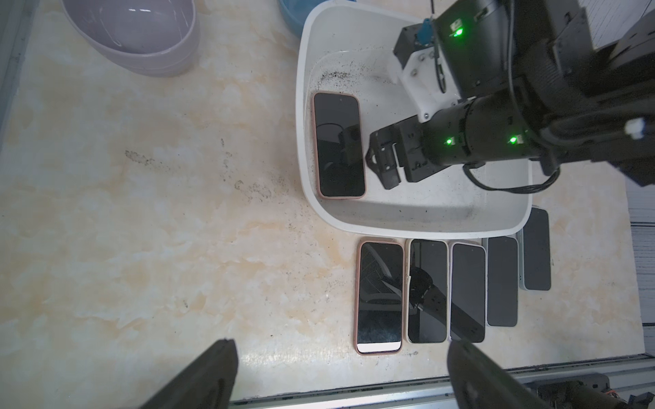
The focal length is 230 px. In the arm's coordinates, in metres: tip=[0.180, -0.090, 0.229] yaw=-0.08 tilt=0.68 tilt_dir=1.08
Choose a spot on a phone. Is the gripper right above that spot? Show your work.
Phone: at (339, 154)
Going straight down, the gripper lands at: (282, 279)
Error right in the image ≈ 0.075 m
Error up in the image ≈ 0.163 m
Image right, in the arm's axes = (cos(yaw), sin(yaw)) = (cos(-0.08), sin(-0.08)) = (0.997, -0.080)
Image up, in the arm's axes = (-sin(yaw), cos(yaw)) = (0.080, 0.997)
Move = error right × image right + error up × image up = 0.075 × (0.997, -0.080) + 0.163 × (0.080, 0.997) = (0.088, 0.157) m
Goal = tip + move = (0.180, -0.090) + (0.088, 0.157) = (0.268, 0.067) m
Length of the move = √(0.088² + 0.157²) = 0.180 m
Lined up (within 0.02 m)? 0.180 ≥ 0.02, so no
